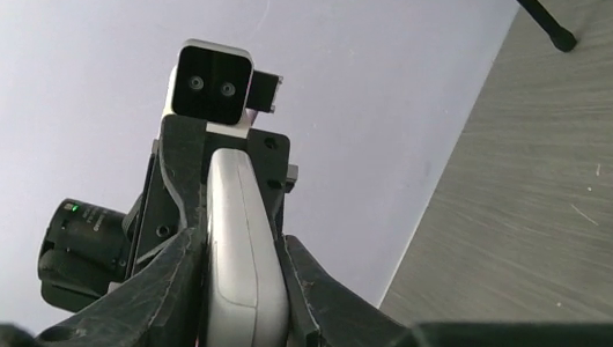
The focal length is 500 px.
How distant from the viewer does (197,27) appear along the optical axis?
0.68 m

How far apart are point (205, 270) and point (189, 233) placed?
1.9 centimetres

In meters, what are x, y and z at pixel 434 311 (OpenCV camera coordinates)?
(0.139, 0.153, 0.565)

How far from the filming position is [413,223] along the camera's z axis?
718 mm

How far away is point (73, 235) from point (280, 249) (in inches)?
8.52

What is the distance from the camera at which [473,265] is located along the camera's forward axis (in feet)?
1.77

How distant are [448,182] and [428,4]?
10.85 inches

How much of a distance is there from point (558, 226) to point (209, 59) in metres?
0.35

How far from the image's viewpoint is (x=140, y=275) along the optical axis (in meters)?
0.10

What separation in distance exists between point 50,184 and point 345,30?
0.47 meters

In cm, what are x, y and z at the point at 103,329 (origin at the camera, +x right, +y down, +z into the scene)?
(-3.1, 2.4, 7.3)

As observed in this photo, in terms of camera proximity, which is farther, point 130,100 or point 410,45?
point 410,45

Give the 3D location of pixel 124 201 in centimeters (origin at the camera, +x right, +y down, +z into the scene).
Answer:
(-25.6, 4.0, 67.7)

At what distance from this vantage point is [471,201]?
0.59 m

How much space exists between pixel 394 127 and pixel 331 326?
69.7 centimetres

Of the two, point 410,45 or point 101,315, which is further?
point 410,45

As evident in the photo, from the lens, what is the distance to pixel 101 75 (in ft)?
2.16

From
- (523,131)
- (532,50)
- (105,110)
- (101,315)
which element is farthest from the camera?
(105,110)

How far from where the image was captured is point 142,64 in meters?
0.67

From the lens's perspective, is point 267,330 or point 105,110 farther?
point 105,110

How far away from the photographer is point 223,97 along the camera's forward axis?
282 mm

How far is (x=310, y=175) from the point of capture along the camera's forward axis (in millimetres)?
737

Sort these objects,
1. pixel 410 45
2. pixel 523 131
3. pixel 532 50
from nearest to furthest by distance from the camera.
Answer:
pixel 523 131, pixel 532 50, pixel 410 45
